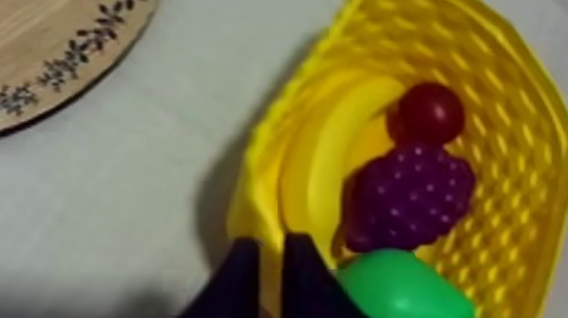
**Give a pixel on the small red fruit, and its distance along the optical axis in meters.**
x=429, y=112, 0.36 m

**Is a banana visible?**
yes

